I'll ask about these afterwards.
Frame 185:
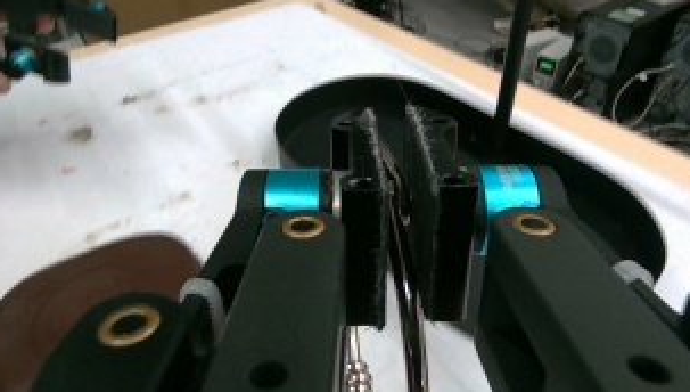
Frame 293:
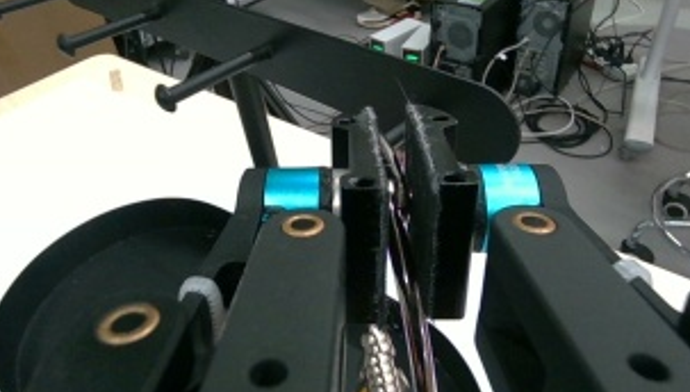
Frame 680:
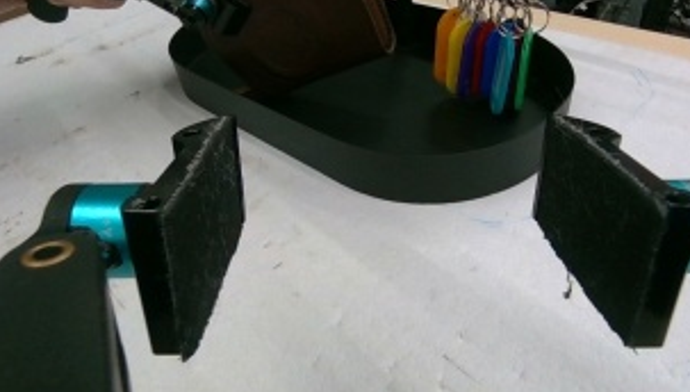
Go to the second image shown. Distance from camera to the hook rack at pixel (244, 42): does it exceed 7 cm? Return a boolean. True
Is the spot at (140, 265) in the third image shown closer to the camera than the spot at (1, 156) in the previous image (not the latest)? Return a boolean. True
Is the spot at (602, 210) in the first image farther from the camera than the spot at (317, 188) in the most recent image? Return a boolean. True
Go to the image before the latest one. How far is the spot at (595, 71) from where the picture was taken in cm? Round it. 168 cm
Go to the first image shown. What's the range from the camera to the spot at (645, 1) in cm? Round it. 146 cm
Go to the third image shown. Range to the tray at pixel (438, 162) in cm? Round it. 22 cm
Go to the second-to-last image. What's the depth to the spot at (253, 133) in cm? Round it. 22 cm
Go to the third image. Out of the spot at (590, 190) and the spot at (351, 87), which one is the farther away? The spot at (351, 87)
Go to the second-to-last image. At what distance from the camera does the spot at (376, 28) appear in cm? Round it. 203 cm
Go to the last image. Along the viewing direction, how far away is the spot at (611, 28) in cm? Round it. 37 cm
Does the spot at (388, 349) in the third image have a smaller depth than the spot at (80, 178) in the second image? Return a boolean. True
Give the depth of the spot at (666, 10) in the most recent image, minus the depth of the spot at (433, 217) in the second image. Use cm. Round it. 148 cm
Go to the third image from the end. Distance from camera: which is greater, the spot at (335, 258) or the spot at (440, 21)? The spot at (440, 21)
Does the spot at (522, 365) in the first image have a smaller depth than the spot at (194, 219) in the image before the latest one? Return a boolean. True
